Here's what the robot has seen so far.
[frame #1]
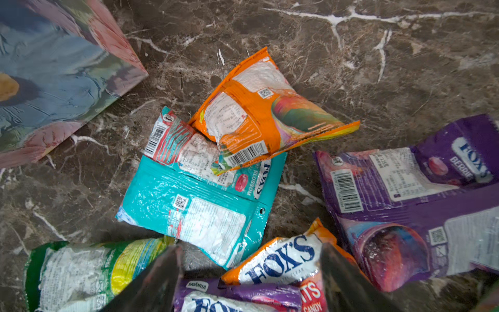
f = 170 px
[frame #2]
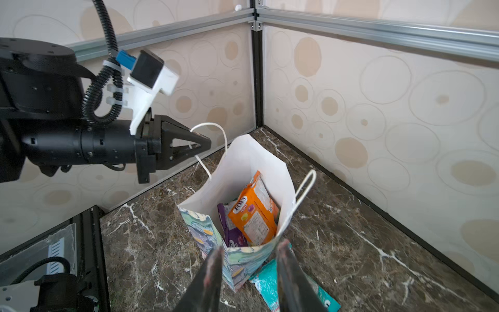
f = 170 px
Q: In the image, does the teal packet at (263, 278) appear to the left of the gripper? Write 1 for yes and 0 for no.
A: 0
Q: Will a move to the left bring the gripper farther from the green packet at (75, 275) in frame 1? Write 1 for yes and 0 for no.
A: 0
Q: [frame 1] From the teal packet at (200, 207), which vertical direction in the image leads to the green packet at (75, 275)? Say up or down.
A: Down.
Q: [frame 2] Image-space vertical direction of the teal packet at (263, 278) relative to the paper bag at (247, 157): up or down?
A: Down.
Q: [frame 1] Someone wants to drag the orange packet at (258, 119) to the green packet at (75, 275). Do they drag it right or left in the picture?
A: Left.
